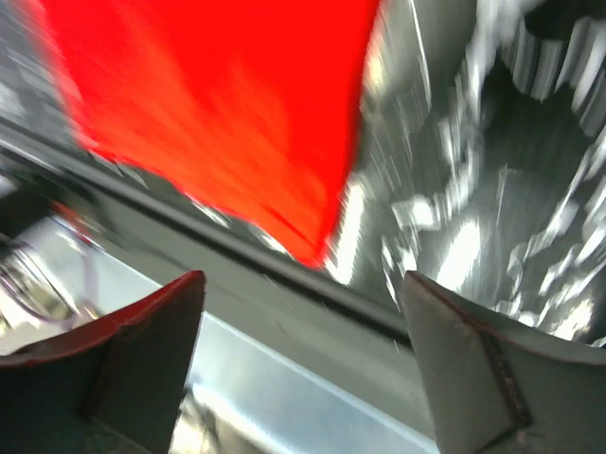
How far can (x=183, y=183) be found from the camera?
0.270 meters

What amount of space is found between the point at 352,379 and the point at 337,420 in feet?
0.385

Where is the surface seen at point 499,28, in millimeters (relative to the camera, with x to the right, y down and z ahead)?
(64, -67, 121)

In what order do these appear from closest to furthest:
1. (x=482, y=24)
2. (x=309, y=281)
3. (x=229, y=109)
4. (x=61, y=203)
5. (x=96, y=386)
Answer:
(x=96, y=386) < (x=482, y=24) < (x=229, y=109) < (x=309, y=281) < (x=61, y=203)

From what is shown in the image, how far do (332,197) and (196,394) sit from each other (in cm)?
68.5

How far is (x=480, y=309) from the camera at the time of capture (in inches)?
3.94

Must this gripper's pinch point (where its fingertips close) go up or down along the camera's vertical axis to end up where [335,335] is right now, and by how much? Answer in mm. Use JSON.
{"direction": "down", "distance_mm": 65}

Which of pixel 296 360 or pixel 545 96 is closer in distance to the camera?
pixel 545 96

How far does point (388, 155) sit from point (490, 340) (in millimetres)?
111

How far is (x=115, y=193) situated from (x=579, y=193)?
36.9cm

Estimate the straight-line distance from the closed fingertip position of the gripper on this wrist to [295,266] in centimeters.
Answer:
12.6

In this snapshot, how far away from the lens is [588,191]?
13.8 cm

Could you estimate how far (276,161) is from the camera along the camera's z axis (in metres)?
0.208

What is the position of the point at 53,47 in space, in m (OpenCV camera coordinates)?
(-0.182, -0.132, 0.264)

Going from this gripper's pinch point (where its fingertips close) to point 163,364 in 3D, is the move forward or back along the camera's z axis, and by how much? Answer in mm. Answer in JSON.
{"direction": "back", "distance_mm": 42}

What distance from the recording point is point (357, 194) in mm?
199

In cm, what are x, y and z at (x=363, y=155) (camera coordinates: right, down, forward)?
(2.8, -3.7, 18.2)

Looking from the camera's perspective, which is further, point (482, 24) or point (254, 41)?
point (254, 41)

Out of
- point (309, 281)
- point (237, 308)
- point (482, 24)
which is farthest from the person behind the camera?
point (237, 308)

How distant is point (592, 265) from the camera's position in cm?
15.4

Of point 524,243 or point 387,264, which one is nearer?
point 524,243

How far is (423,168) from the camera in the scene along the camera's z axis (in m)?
0.169

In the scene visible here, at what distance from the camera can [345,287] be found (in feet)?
0.843

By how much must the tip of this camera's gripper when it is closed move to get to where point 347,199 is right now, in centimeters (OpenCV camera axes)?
(2.4, -3.7, 5.5)

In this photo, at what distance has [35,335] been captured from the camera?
1.353 m

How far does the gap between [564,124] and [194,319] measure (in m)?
0.150

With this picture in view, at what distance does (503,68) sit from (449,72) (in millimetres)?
18
